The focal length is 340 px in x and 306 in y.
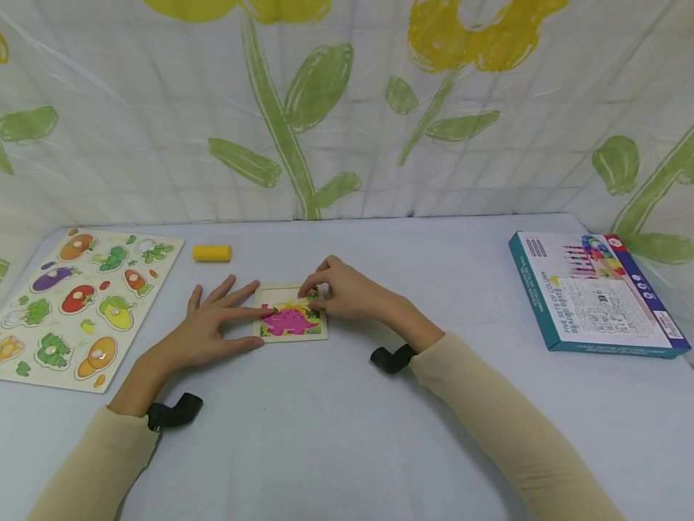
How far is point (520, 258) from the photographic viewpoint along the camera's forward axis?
59.7 cm

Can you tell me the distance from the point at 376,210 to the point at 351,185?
0.092 metres

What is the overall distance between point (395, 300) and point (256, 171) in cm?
29.8

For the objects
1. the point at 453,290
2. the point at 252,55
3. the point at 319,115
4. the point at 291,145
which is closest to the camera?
the point at 252,55

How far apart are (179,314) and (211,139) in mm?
292

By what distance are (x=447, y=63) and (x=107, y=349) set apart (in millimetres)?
612

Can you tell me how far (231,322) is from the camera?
49.3 cm

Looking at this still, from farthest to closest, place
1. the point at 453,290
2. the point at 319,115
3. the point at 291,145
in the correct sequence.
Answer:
the point at 453,290 > the point at 291,145 > the point at 319,115

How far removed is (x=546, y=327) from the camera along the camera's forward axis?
51.6 centimetres

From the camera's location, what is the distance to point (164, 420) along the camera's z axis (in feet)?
1.257

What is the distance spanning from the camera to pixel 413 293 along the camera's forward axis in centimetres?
60.7

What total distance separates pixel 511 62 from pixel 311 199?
34.3cm

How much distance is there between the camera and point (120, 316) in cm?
48.4

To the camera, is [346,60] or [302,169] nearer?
[346,60]

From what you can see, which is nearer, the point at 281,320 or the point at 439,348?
the point at 439,348

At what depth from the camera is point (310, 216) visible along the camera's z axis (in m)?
0.642

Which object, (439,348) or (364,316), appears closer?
(439,348)

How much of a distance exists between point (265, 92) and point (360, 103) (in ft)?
0.403

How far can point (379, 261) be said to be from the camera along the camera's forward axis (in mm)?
603

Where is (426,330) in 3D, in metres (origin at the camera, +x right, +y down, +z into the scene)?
(0.094, 0.094, 0.423)

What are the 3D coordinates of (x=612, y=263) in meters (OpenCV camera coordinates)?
(0.413, 0.006, 0.580)

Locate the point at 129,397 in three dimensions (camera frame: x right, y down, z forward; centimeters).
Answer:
(-24.5, 17.1, 36.3)

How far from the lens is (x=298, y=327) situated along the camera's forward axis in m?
0.502
